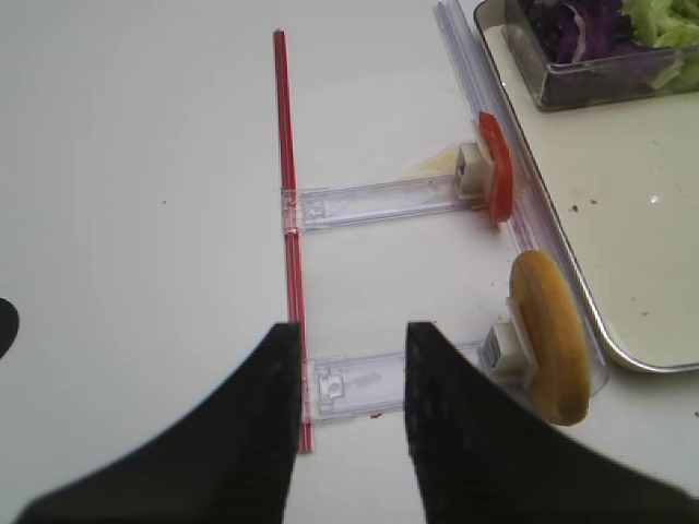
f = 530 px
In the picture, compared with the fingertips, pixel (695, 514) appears lower.
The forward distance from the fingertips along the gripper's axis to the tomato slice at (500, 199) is 23.0 cm.
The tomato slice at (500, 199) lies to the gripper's right.
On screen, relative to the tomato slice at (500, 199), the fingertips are lower.
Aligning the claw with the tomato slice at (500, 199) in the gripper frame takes 9.9 cm to the right and 3.4 cm down.
